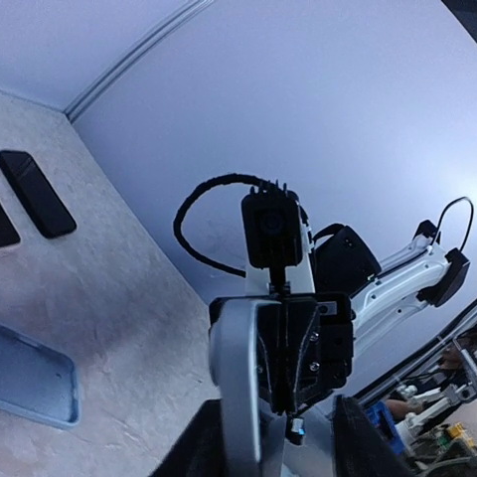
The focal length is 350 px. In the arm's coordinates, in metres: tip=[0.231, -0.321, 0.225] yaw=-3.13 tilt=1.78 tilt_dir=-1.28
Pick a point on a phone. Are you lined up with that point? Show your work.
Phone: at (52, 219)
Going straight down, the gripper lands: below the picture
Gap right in the picture ≈ -0.224 m
Gap up in the picture ≈ 0.310 m
Picture right, in the arm's axes = (cos(yaw), sin(yaw)) = (cos(-3.13), sin(-3.13)) = (-1.000, -0.012)
Picture up, in the arm's axes = (-sin(yaw), cos(yaw)) = (0.012, -1.000)
Move = gap right × picture right + gap up × picture up = -0.224 × (-1.000, -0.012) + 0.310 × (0.012, -1.000) = (0.228, -0.307) m
New position = tip + move = (0.231, -0.321) + (0.228, -0.307) = (0.459, -0.628) m
Length of the move = √(0.228² + (-0.307)²) = 0.382 m
Lined up (within 0.02 m)? 0.382 ≥ 0.02, so no
